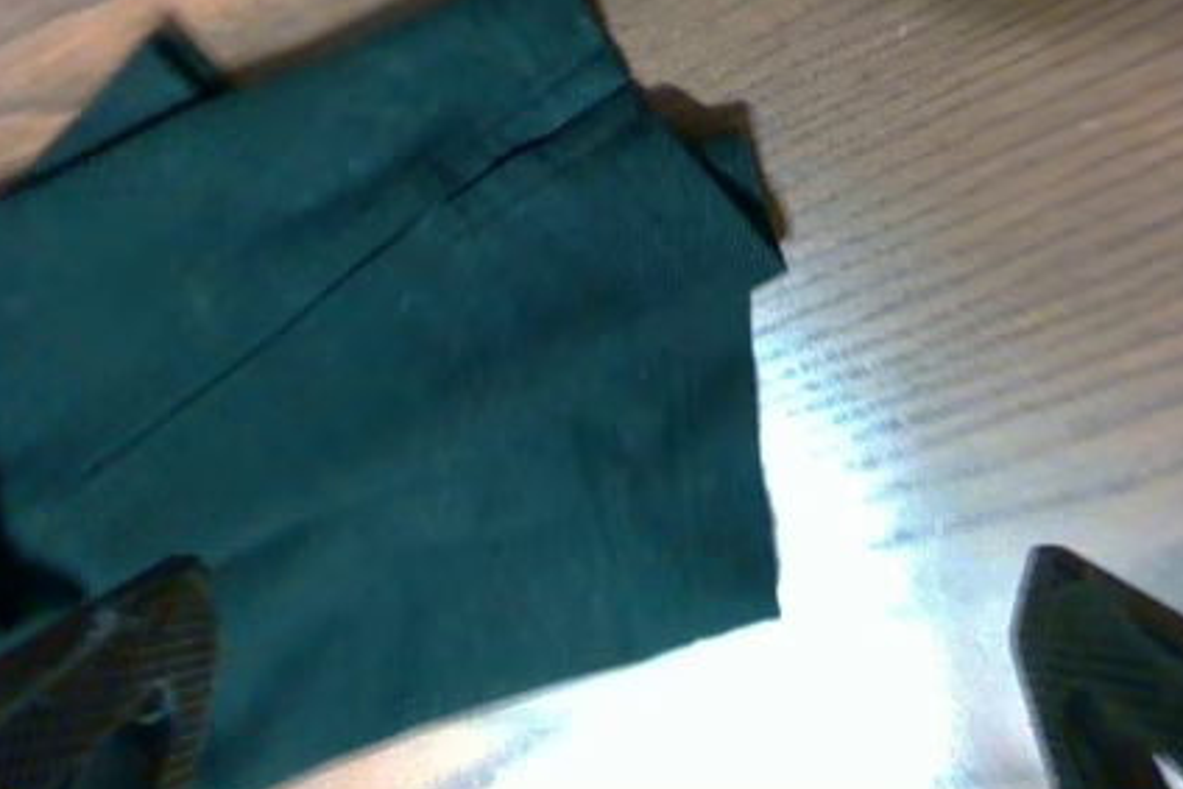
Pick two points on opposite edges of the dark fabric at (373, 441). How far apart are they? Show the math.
True span ≈ 16.1 cm
Edge pixels: (253, 88), (463, 705)
Apparent span = √((463 - 253)² + (705 - 88)²) = 652 px
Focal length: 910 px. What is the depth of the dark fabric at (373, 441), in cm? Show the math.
Distance = focal length · true span / apparent span = 910 · 16.1 / 652 = 22.5 cm
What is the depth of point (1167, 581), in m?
0.198
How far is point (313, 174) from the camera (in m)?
0.201
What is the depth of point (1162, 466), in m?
0.191
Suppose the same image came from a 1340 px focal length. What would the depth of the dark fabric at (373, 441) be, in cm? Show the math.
Distance = focal length · true span / apparent span = 1340 · 16.1 / 652 = 33.1 cm
